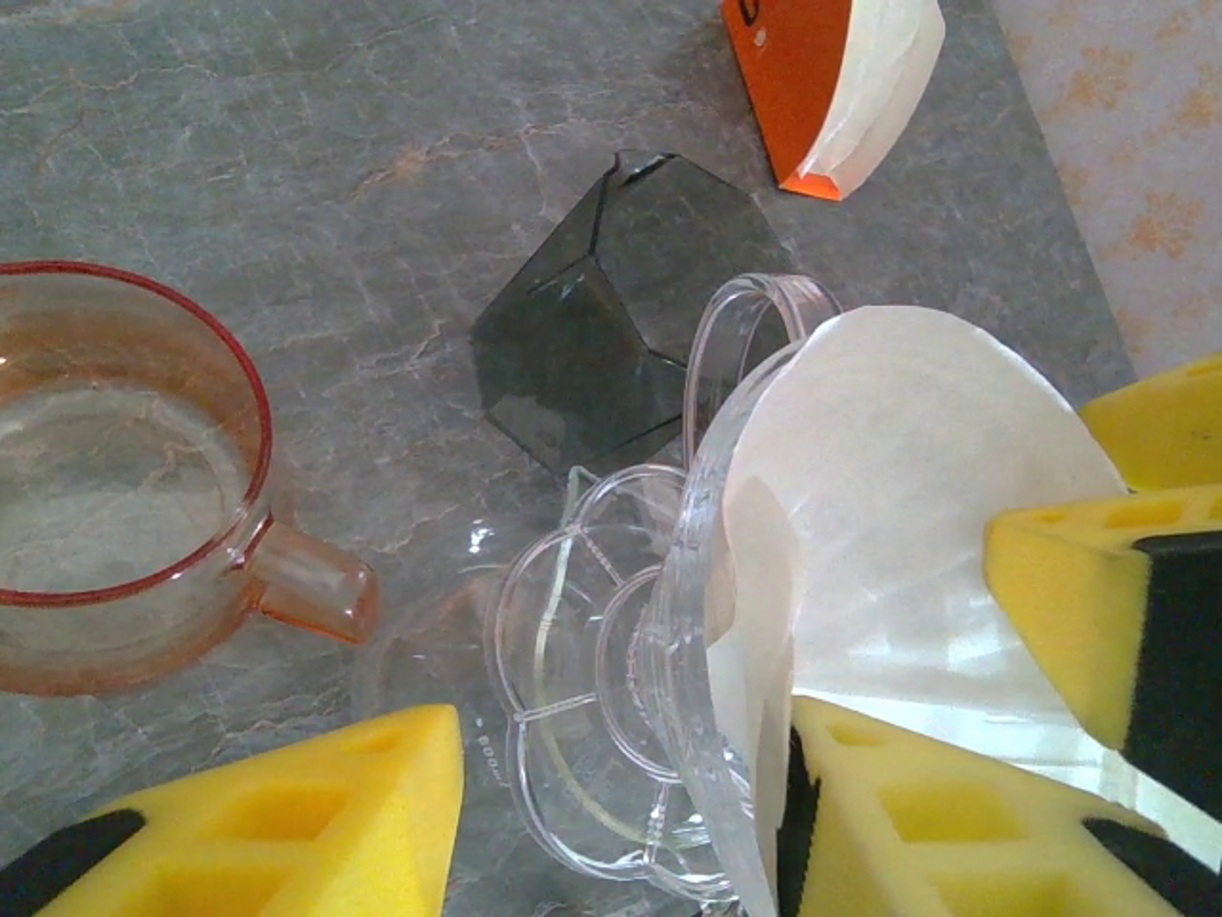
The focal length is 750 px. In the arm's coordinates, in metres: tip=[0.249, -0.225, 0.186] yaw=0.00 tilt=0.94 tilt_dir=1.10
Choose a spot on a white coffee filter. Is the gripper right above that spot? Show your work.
White coffee filter: pixel (898, 497)
Going straight down, the gripper lands at: (611, 738)
Offset right in the image ≈ 0.065 m
Offset up in the image ≈ 0.042 m
Image right, in the arm's axes = (cos(yaw), sin(yaw)) = (cos(0.00), sin(0.00)) = (1.000, 0.000)
Image up, in the arm's axes = (-sin(yaw), cos(yaw)) = (0.000, 1.000)
Move = offset right × image right + offset up × image up = 0.065 × (1.000, 0.000) + 0.042 × (0.000, 1.000) = (0.065, 0.042) m
Target = tip + move = (0.249, -0.225) + (0.065, 0.042) = (0.314, -0.183) m
Length of the move = √(0.065² + 0.042²) = 0.077 m
Lined up (within 0.02 m)? 0.077 ≥ 0.02, so no
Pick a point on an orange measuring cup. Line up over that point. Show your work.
Orange measuring cup: pixel (115, 478)
Going straight down, the gripper lands at: (611, 738)
Offset right in the image ≈ -0.071 m
Offset up in the image ≈ 0.076 m
Image right, in the arm's axes = (cos(yaw), sin(yaw)) = (cos(0.00), sin(0.00)) = (1.000, 0.000)
Image up, in the arm's axes = (-sin(yaw), cos(yaw)) = (0.000, 1.000)
Move = offset right × image right + offset up × image up = -0.071 × (1.000, 0.000) + 0.076 × (0.000, 1.000) = (-0.071, 0.076) m
Target = tip + move = (0.249, -0.225) + (-0.071, 0.076) = (0.178, -0.149) m
Length of the move = √((-0.071)² + 0.076²) = 0.104 m
Already lined up (within 0.02 m)? 0.104 ≥ 0.02, so no
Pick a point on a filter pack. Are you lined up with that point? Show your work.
Filter pack: pixel (821, 86)
Going straight down, the gripper lands at: (611, 738)
Offset right in the image ≈ 0.197 m
Offset up in the image ≈ 0.311 m
Image right, in the arm's axes = (cos(yaw), sin(yaw)) = (cos(0.00), sin(0.00)) = (1.000, 0.000)
Image up, in the arm's axes = (-sin(yaw), cos(yaw)) = (0.000, 1.000)
Move = offset right × image right + offset up × image up = 0.197 × (1.000, 0.000) + 0.311 × (0.000, 1.000) = (0.197, 0.311) m
Target = tip + move = (0.249, -0.225) + (0.197, 0.311) = (0.446, 0.086) m
Length of the move = √(0.197² + 0.311²) = 0.368 m
Lined up (within 0.02 m)? 0.368 ≥ 0.02, so no
